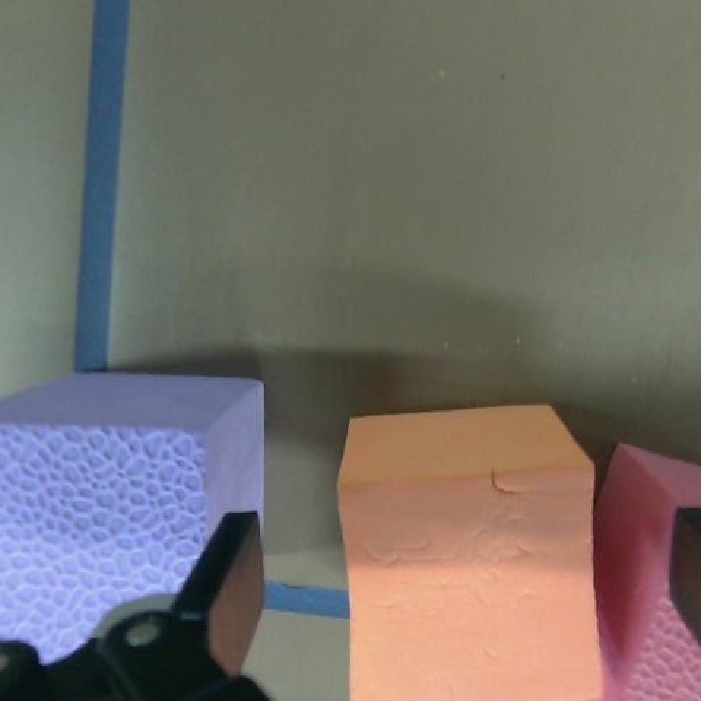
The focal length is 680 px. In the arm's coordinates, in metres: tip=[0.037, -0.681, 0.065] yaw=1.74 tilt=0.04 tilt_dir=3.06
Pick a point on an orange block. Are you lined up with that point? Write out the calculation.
Orange block: pixel (466, 504)
Spot straight below the gripper: (467, 514)
Error right in the picture ≈ 0.000 m
Error up in the picture ≈ 0.002 m
Picture right, in the arm's axes = (cos(yaw), sin(yaw)) = (cos(1.74), sin(1.74)) = (-0.168, 0.986)
Picture up, in the arm's axes = (-sin(yaw), cos(yaw)) = (-0.986, -0.168)
Move = error right × picture right + error up × picture up = 0.000 × (-0.168, 0.986) + 0.002 × (-0.986, -0.168) = (-0.002, 0.000) m
New position = tip + move = (0.037, -0.681) + (-0.002, 0.000) = (0.035, -0.681) m
Distance to move = √((-0.002)² + 0.000²) = 0.002 m
Lined up (within 0.02 m)? 0.002 < 0.02, so yes
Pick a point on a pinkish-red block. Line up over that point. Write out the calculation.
Pinkish-red block: pixel (654, 660)
Spot straight below the gripper: (467, 514)
Error right in the picture ≈ 0.046 m
Error up in the picture ≈ -0.039 m
Picture right, in the arm's axes = (cos(yaw), sin(yaw)) = (cos(1.74), sin(1.74)) = (-0.168, 0.986)
Picture up, in the arm's axes = (-sin(yaw), cos(yaw)) = (-0.986, -0.168)
Move = error right × picture right + error up × picture up = 0.046 × (-0.168, 0.986) + (-0.039) × (-0.986, -0.168) = (0.031, 0.052) m
New position = tip + move = (0.037, -0.681) + (0.031, 0.052) = (0.068, -0.629) m
Distance to move = √(0.031² + 0.052²) = 0.061 m
Lined up to begin with (within 0.02 m)? 0.061 ≥ 0.02, so no
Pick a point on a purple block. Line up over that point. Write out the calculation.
Purple block: pixel (89, 482)
Spot straight below the gripper: (467, 514)
Error right in the picture ≈ -0.083 m
Error up in the picture ≈ 0.011 m
Picture right, in the arm's axes = (cos(yaw), sin(yaw)) = (cos(1.74), sin(1.74)) = (-0.168, 0.986)
Picture up, in the arm's axes = (-sin(yaw), cos(yaw)) = (-0.986, -0.168)
Move = error right × picture right + error up × picture up = -0.083 × (-0.168, 0.986) + 0.011 × (-0.986, -0.168) = (0.003, -0.084) m
New position = tip + move = (0.037, -0.681) + (0.003, -0.084) = (0.040, -0.765) m
Distance to move = √(0.003² + (-0.084)²) = 0.084 m
Lined up to begin with (within 0.02 m)? 0.084 ≥ 0.02, so no
